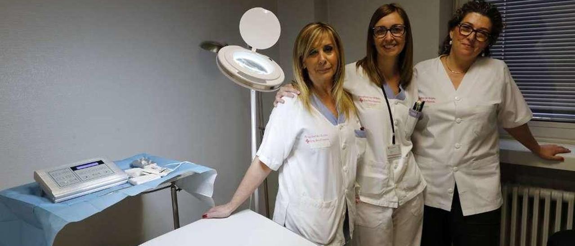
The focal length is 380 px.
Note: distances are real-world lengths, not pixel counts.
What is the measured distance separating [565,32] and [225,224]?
199cm

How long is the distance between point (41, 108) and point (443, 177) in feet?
5.53

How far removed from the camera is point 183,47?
201cm

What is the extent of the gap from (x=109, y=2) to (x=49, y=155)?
0.70m

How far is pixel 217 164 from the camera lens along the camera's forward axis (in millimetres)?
2293

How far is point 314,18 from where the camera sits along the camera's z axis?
2.43 meters

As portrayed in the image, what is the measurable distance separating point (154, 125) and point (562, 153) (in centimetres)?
201

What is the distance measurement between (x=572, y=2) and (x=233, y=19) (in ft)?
5.96

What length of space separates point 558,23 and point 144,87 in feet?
7.09

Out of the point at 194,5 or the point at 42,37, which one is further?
the point at 194,5

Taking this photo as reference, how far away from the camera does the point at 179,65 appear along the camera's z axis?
6.55 feet

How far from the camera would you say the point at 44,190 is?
4.14ft

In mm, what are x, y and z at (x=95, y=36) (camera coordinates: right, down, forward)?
(-828, -372, 1646)

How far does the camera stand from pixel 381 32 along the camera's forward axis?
1.52m

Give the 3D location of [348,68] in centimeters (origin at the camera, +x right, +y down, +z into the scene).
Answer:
(27, -24, 168)

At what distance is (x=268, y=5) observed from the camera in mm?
2510

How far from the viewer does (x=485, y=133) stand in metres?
1.62

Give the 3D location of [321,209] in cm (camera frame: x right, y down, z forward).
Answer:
(12, 32, 139)

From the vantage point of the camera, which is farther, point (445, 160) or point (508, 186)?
point (508, 186)

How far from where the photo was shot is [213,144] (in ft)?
7.36

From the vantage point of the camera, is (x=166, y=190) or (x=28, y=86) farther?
(x=166, y=190)
